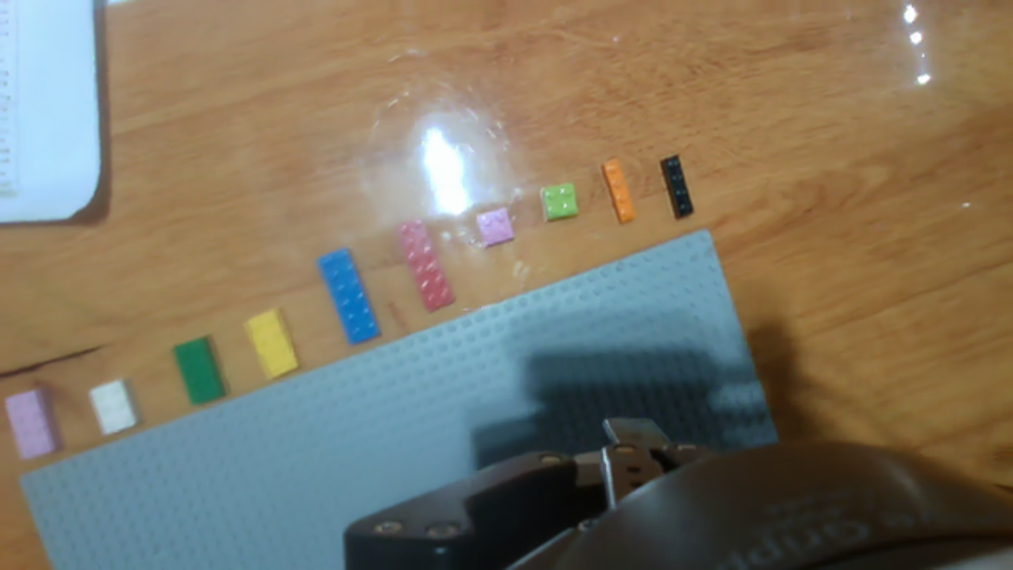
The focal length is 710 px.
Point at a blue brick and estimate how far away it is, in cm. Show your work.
Pixel: (336, 263)
Endpoints: (332, 254), (365, 339)
Size in the image = sqrt((365 - 332)**2 + (339 - 254)**2) = 91 px
Physical size ~ 4.8 cm
Depth = focal length * physical size / size in the image = 710 * 4.8 / 91 = 37.5 cm
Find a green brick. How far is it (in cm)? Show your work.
Pixel: (195, 357)
Endpoints: (190, 343), (209, 401)
Size in the image = sqrt((209 - 190)**2 + (401 - 343)**2) = 61 px
Physical size ~ 3.2 cm
Depth = focal length * physical size / size in the image = 710 * 3.2 / 61 = 37.2 cm
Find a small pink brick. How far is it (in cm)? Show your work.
Pixel: (29, 417)
Endpoints: (23, 394), (41, 454)
Size in the image = sqrt((41 - 23)**2 + (454 - 394)**2) = 63 px
Physical size ~ 3.2 cm
Depth = focal length * physical size / size in the image = 710 * 3.2 / 63 = 36.1 cm
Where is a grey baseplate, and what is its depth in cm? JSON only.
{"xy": [233, 490], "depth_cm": 37.8}
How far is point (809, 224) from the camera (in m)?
0.394
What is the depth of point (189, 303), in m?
0.376
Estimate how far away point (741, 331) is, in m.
0.391
